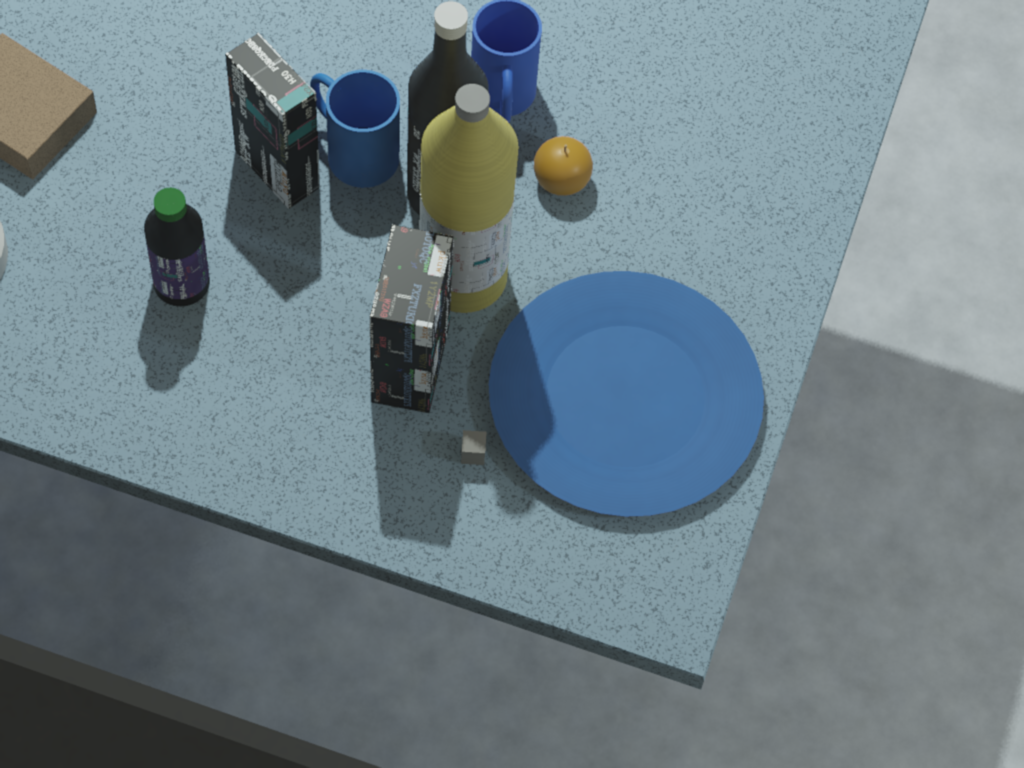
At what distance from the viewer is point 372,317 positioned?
7.329ft

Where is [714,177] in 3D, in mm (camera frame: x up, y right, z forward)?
(210, 206, 2521)

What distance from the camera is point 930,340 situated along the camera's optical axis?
315.0 centimetres

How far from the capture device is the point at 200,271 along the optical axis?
2.39 metres

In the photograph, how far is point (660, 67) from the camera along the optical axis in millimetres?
2580

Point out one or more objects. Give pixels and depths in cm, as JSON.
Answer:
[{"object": "block", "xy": [473, 447], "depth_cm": 233.9}]

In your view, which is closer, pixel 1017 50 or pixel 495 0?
pixel 495 0

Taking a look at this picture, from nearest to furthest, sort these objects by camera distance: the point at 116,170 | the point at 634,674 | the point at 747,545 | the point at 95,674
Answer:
1. the point at 95,674
2. the point at 747,545
3. the point at 116,170
4. the point at 634,674

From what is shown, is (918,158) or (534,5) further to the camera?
(918,158)

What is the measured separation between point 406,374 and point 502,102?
0.32 meters

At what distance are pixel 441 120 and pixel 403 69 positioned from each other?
1.165 feet

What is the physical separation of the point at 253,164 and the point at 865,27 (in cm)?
66.4

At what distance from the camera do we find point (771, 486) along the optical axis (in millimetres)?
3046

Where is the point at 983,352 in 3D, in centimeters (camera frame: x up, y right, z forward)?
(4.0, 59.8, 314.6)

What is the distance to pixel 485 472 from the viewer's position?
235.8 cm

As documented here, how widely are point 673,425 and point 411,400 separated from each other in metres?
0.25

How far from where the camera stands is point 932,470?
306.6 centimetres

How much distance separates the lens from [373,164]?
2461mm
